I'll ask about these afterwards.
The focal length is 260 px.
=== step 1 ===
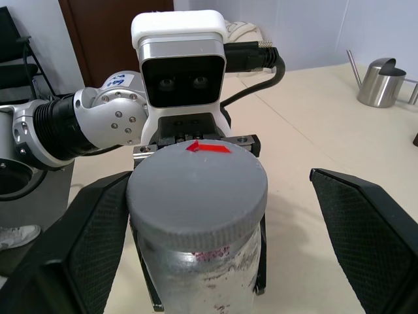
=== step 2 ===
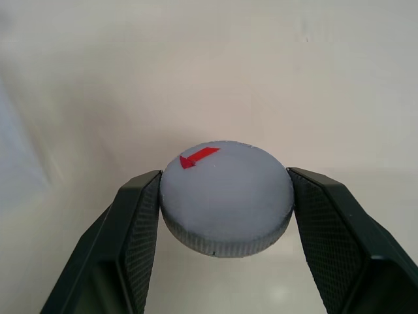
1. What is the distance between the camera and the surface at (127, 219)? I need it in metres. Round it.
It's roughly 0.06 m from the lens.
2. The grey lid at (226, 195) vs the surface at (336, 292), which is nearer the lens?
The closer one is the surface at (336, 292).
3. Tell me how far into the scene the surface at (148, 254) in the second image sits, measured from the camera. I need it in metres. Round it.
It's 0.07 m away.
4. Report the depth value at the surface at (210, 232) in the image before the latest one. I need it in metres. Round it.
Approximately 0.07 m.
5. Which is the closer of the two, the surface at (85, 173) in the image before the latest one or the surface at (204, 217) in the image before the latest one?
That's the surface at (204, 217) in the image before the latest one.
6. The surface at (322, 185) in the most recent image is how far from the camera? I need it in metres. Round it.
0.07 m, roughly.
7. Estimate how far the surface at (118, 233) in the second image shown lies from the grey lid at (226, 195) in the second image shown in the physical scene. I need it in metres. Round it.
Roughly 0.04 m in a straight line.
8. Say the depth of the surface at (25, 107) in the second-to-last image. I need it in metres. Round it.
It's roughly 0.24 m from the lens.
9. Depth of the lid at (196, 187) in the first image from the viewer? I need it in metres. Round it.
It's roughly 0.09 m from the lens.
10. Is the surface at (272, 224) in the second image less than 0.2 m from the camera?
Yep.
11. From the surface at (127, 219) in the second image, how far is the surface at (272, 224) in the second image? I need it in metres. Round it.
~0.04 m
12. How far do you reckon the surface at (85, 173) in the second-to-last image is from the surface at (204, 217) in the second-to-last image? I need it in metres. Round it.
Just about 0.39 m.
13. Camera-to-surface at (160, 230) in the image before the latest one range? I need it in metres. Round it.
Depth: 0.08 m.
